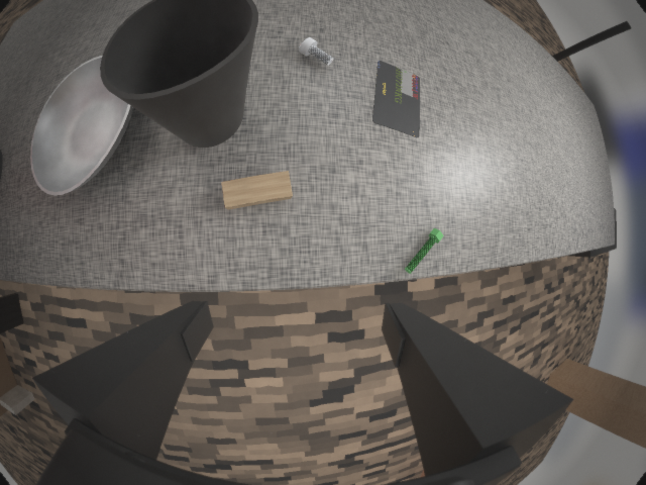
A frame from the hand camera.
Input: Report the point-to-point distance between the bowl at (81,130) and the spot at (552,191). Report lengths in millimeters.
Output: 671 mm
Input: What depth does the camera see the spot at (480,279) at in millimeters?
Output: 1039 mm
Input: What depth would a depth sensor at the camera report for the bowl at (81,130) in millimeters?
Output: 144 mm
Input: Which is nearer to us in this shot, the cup at (182,59) or the card at (397,99)?
Output: The cup
Input: Are the camera and the bolt at (425,248) separated by more than 400 mm? Yes or no?
Output: No
